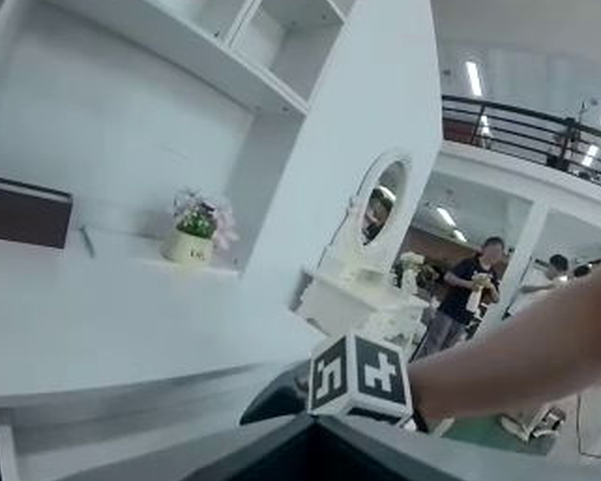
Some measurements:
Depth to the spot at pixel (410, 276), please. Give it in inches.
66.1 inches
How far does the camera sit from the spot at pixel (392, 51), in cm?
130.2 centimetres
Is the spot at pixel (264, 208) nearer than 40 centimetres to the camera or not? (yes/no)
No
